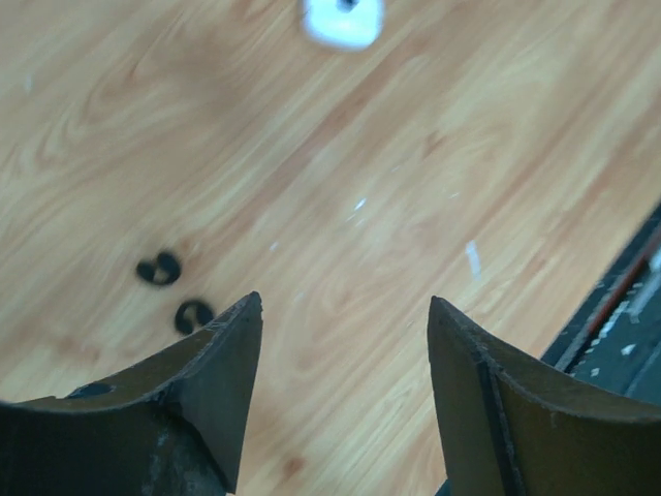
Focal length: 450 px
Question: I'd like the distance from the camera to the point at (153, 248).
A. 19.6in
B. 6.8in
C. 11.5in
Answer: C

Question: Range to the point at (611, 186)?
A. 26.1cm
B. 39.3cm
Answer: B

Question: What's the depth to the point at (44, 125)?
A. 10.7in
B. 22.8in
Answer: A

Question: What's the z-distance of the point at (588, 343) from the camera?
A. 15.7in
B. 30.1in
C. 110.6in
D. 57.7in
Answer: A

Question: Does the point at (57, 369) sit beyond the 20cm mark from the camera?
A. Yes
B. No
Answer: A

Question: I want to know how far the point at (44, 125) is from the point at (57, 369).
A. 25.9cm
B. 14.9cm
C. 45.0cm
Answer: B

